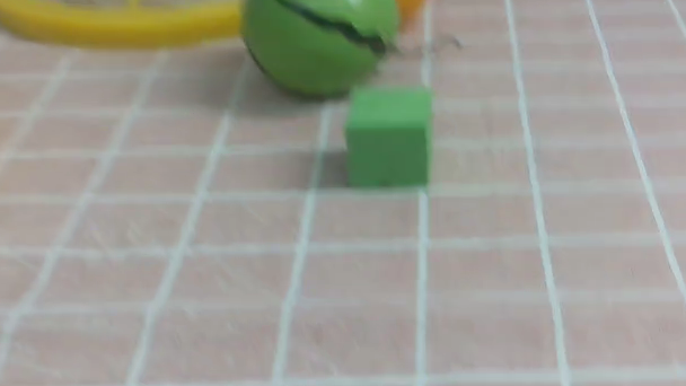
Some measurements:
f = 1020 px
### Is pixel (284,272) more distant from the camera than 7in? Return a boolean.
True

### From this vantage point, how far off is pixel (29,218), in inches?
Approx. 17.6in.

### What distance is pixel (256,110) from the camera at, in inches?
Approx. 20.3in.

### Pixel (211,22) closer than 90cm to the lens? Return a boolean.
True

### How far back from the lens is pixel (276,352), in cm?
Approx. 36.1cm.

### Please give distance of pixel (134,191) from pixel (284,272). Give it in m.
Approx. 0.096m.

